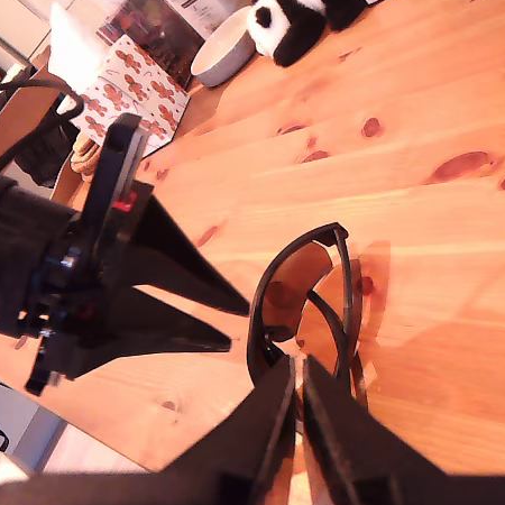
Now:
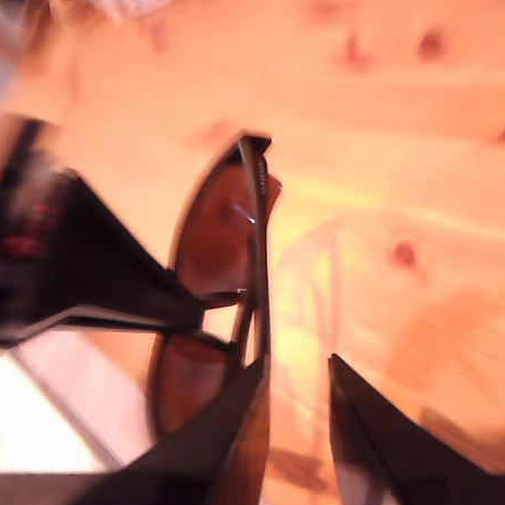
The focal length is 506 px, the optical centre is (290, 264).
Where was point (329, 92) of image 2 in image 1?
[296, 181]
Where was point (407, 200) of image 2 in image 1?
[362, 243]
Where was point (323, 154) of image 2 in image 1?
[293, 227]
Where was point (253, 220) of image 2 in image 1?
moved
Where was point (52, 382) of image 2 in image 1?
hidden
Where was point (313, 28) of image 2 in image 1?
[282, 141]
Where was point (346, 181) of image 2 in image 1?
hidden
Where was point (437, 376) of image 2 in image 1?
[399, 378]
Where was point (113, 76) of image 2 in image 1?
hidden
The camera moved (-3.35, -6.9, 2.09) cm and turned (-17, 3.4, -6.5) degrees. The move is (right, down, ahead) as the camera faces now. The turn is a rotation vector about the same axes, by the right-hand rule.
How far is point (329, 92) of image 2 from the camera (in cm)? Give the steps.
Same point in image 1: (296, 181)
Lens distortion: small
Corrected for the turn = (296, 181) rotated by (17, -3.4, 6.5) degrees = (284, 14)
Disparity in y = 14 − 92 = -78 px
Pixels from centre = 14 − 264 = -250 px
Depth = (focal length × move down − pixels from centre × move ahead) ÷ disparity = (506 × (-6.9) − (-250) × 2.09) ÷ (-78) = (-3491.4 − (-522.5)) ÷ (-78) = -2968.9 ÷ (-78) = 38.1 cm
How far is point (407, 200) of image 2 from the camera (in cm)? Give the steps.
Same point in image 1: (362, 243)
Lens distortion: small
Corrected for the turn = (362, 243) rotated by (17, -3.4, 6.5) degrees = (345, 94)
Disparity in y = 94 − 200 = -106 px
Pixels from centre = 94 − 264 = -170 px
Depth = (focal length × move down − pixels from centre × move ahead) ÷ disparity = (506 × (-6.9) − (-170) × 2.09) ÷ (-106) = (-3491.4 − (-355.3)) ÷ (-106) = -3136.1 ÷ (-106) = 29.6 cm
